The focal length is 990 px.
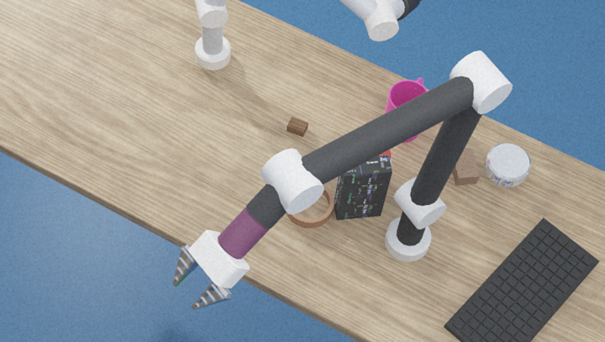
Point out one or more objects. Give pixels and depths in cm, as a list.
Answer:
- can (507, 164): 190.9 cm
- box (466, 169): 190.5 cm

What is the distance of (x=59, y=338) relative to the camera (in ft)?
8.894

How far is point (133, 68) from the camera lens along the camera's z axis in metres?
2.016

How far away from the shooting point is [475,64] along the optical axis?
1424mm

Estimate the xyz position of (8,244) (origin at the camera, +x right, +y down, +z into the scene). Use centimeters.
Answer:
(-84.0, 20.9, 284.2)

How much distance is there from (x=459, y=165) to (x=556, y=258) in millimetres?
252

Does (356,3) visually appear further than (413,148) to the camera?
No

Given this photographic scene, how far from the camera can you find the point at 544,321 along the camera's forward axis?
1.775m

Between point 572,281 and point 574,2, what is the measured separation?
1.825 m

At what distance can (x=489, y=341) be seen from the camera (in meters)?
1.747

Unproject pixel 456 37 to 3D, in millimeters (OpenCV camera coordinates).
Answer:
(511, -444, 3301)

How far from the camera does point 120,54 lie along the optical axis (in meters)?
2.032

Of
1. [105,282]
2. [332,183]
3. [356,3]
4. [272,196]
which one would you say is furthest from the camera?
[105,282]

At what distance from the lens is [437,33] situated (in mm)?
3304

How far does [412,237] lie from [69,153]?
67.6 centimetres

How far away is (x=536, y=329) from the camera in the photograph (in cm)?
176.7

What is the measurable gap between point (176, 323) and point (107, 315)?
0.634ft

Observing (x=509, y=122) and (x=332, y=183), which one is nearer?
(x=332, y=183)
